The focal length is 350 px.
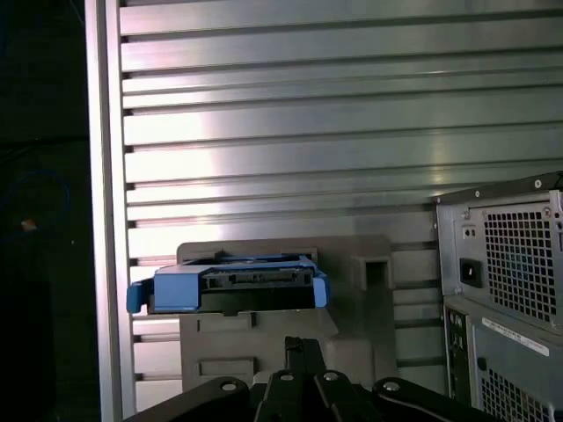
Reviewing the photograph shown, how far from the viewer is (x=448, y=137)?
0.366 m

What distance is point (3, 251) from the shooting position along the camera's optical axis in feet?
3.857

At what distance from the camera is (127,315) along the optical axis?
0.365m

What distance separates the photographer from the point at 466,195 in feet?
1.016

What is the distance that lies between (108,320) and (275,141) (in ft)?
0.847

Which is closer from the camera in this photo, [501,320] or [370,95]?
[501,320]

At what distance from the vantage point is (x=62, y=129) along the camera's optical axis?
118.0 cm

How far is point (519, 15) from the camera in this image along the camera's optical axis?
1.212 ft

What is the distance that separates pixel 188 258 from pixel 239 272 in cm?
14.6

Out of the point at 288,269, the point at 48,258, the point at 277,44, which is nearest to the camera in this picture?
the point at 288,269

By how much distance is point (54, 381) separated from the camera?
45.06 inches

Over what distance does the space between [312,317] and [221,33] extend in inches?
12.47

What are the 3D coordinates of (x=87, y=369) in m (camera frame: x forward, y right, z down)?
(1.143, -0.645, 0.513)

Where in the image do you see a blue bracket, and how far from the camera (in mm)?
(177, 285), 203 mm

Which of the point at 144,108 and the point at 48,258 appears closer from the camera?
the point at 144,108

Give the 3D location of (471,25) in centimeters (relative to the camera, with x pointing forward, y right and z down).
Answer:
(36.9, 20.4, -20.4)

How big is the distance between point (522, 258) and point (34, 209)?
1380 mm

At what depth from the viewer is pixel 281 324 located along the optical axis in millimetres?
356
